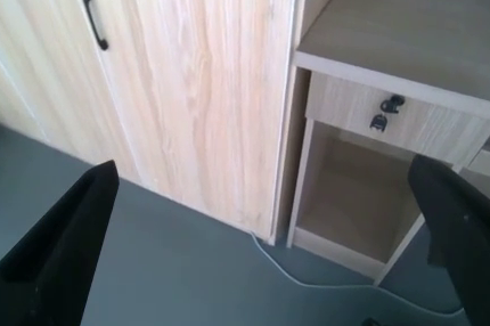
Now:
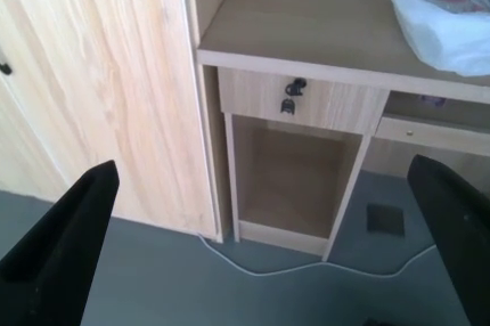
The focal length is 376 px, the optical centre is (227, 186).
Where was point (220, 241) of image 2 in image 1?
[272, 243]
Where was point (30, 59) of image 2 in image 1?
[128, 38]
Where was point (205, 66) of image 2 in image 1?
[299, 69]
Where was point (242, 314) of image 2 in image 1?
[282, 321]
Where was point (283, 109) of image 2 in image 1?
[372, 125]
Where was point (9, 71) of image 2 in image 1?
[106, 46]
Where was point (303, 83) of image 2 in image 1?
[401, 101]
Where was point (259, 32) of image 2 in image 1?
[362, 41]
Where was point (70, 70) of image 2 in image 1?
[163, 53]
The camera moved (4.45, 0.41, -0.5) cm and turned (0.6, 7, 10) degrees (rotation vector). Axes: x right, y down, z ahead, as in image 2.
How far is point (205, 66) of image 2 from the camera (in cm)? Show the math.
In image 1: (299, 69)
Lens distortion: small
Without the rotation = (299, 69) rotated by (-0.6, -7, -10) degrees = (232, 68)
Shift in x = 232 - 205 = 27 px
Pixels from centre = 232 - 227 = 5 px
Depth = (focal length * move right - pixels from centre * move ahead) / shift = (376 * 4.45 - 5 * (-0.5)) / 27 = (1673.2 - (-2.5)) / 27 = 1675.7 / 27 = 62.1 cm
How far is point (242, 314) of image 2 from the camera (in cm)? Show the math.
In image 1: (282, 321)
Lens distortion: small
Without the rotation = (282, 321) rotated by (-0.6, -7, -10) degrees = (259, 316)
Shift in x = 259 - 242 = 17 px
Pixels from centre = 259 - 227 = 32 px
Depth = (focal length * move right - pixels from centre * move ahead) / shift = (376 * 4.45 - 32 * (-0.5)) / 17 = (1673.2 - (-16)) / 17 = 1689.2 / 17 = 99.4 cm
